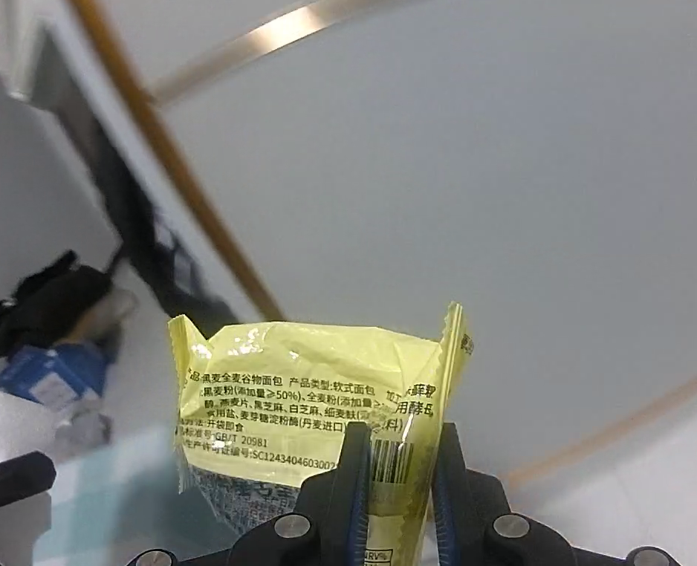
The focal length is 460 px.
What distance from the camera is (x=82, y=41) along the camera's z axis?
21.3 cm

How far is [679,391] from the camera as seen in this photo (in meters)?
0.53

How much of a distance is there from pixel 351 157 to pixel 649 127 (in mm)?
239

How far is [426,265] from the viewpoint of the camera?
1.114ft

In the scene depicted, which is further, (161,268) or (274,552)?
(161,268)

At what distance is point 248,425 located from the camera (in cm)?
14.7

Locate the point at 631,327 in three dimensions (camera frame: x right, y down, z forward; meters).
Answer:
(0.299, 0.043, 0.420)

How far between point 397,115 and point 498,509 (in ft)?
0.81

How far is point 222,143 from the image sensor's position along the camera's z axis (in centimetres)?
26.8

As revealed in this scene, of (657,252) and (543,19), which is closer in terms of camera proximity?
(543,19)

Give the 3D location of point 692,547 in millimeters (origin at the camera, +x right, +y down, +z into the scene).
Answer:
(470, 364, 423)

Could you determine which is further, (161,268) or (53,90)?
(161,268)

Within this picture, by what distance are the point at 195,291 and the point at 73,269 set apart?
1.44 meters

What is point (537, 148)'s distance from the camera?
29.7cm

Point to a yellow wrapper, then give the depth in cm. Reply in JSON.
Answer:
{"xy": [309, 388], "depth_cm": 14.4}

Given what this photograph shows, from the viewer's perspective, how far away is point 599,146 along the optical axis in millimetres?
300

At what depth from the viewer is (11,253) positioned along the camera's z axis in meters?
1.59

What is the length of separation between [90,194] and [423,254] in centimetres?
268.1
